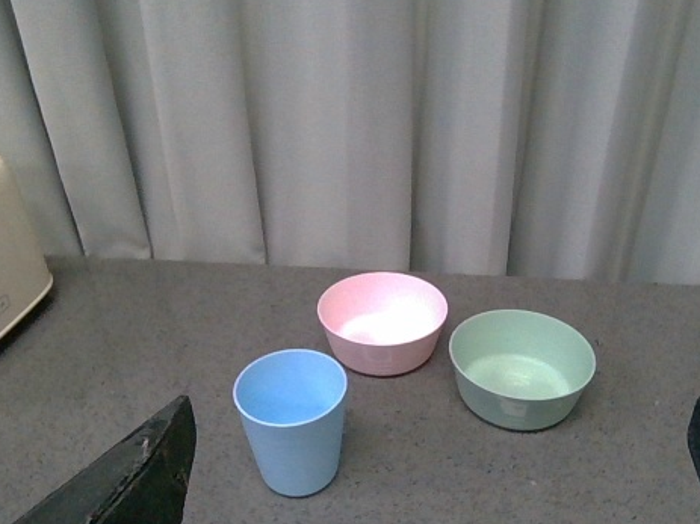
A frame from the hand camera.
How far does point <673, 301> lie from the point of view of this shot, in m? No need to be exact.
~0.64 m

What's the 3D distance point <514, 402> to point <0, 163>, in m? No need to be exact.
~0.52 m

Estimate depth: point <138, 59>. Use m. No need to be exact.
~0.62 m

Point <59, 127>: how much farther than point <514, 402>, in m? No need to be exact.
~0.20 m

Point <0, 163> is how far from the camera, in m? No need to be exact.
~0.59 m

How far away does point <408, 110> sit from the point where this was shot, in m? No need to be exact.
~0.62 m

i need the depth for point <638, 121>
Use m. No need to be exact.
~0.61 m

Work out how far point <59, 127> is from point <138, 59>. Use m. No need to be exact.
~0.11 m

